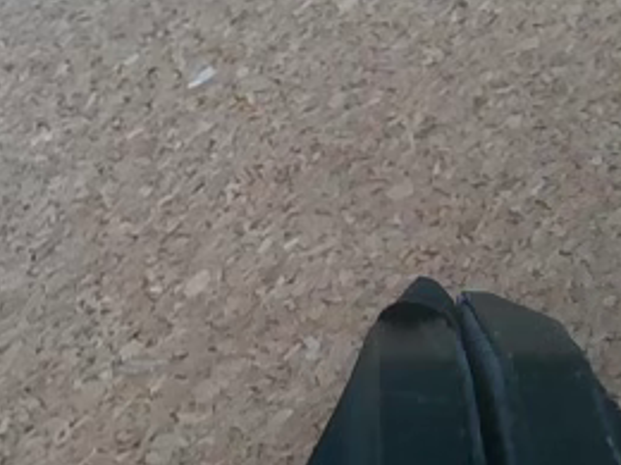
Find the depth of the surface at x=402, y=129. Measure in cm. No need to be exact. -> 13 centimetres.
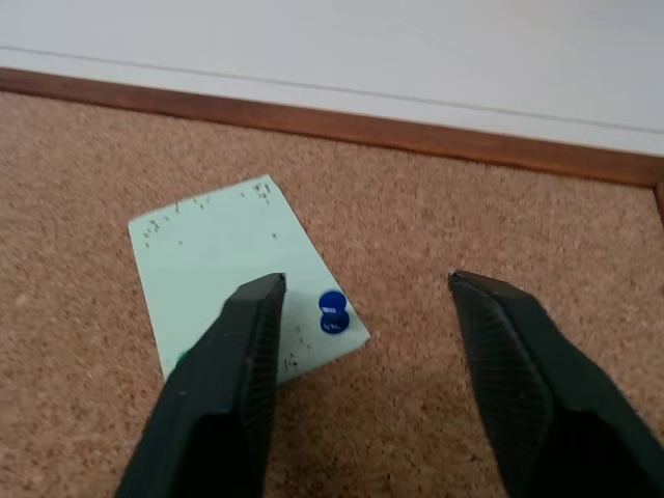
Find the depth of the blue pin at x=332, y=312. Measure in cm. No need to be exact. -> 11 centimetres.
